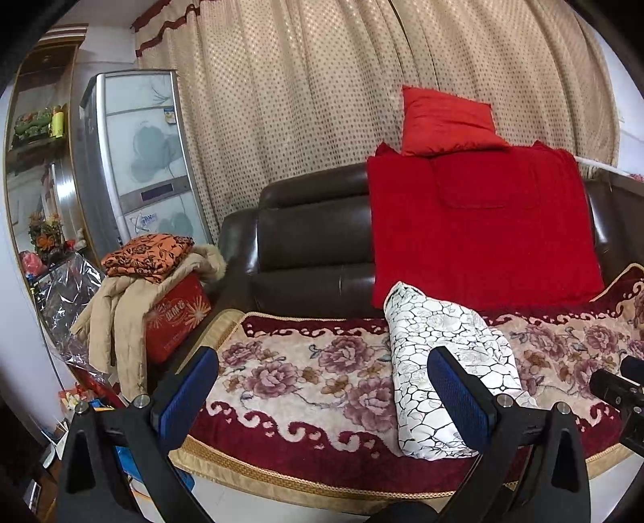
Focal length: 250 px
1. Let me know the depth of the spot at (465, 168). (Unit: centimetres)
67 cm
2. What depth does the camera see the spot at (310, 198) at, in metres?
0.90 m
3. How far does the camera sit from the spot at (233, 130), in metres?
1.00 m
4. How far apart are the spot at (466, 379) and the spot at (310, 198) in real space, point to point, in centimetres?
89 cm
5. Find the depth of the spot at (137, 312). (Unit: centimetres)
49 cm
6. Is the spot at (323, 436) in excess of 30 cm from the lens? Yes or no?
yes
